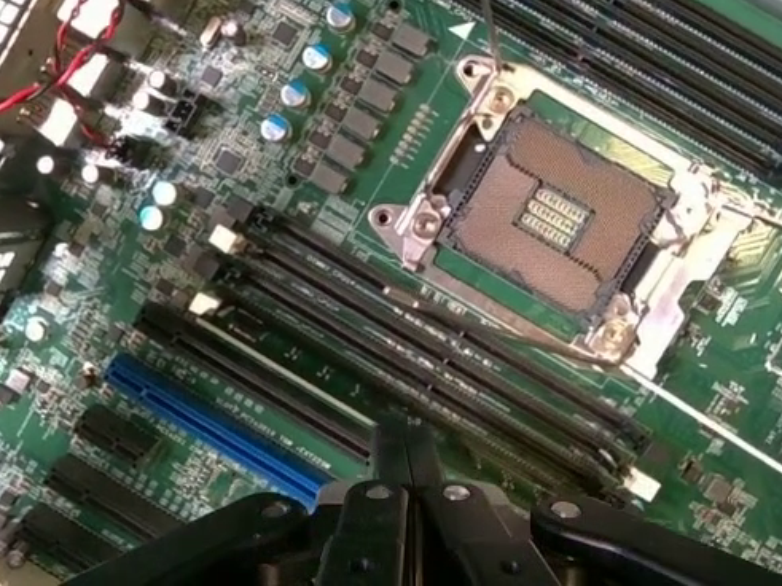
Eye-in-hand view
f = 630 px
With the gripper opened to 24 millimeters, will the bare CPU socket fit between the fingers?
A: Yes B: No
B

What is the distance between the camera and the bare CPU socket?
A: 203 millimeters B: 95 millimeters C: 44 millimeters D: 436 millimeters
A

